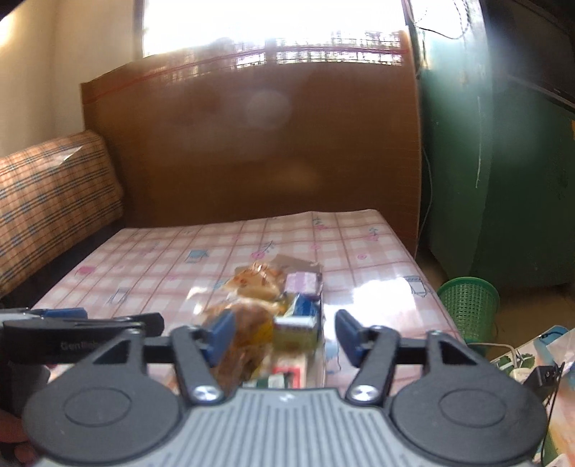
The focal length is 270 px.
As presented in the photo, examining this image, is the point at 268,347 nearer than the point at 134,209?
Yes

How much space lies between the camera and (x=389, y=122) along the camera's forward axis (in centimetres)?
93.6

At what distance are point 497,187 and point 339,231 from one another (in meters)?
0.493

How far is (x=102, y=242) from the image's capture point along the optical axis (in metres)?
1.044

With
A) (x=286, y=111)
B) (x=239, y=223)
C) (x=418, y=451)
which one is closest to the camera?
(x=418, y=451)

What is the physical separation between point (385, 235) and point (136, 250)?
1.988ft

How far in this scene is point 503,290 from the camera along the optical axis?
715 millimetres

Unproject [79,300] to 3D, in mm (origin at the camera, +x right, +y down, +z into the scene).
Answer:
(-432, 103, 424)

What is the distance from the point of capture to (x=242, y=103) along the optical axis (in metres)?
0.972

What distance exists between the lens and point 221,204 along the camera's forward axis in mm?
1136

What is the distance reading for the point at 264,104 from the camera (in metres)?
0.969

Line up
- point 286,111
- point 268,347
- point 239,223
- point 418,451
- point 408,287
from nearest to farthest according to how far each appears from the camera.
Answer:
point 418,451 < point 268,347 < point 408,287 < point 239,223 < point 286,111

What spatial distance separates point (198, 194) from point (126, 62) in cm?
81.9

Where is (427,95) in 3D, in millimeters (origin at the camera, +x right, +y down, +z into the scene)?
(570, -637, 848)

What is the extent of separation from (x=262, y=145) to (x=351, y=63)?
52.1 cm

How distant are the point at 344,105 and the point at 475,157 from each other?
554 millimetres

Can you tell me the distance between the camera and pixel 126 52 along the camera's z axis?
85.9 centimetres

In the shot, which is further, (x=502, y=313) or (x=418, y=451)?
(x=502, y=313)

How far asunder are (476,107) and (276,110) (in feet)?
2.453

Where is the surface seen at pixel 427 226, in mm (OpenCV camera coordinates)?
(614, -108, 1059)

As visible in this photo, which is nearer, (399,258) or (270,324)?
(270,324)

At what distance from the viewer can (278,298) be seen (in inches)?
13.84

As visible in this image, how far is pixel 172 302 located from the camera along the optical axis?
0.419m
